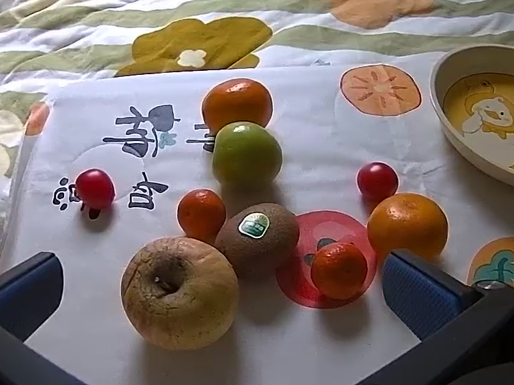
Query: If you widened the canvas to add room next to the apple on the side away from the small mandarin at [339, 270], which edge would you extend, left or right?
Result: Left
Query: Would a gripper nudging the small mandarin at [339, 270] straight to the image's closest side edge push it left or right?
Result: Right
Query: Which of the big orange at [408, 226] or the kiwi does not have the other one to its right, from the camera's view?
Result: The big orange
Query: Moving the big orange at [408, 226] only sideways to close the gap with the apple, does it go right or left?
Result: Left
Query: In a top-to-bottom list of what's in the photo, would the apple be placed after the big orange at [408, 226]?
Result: Yes
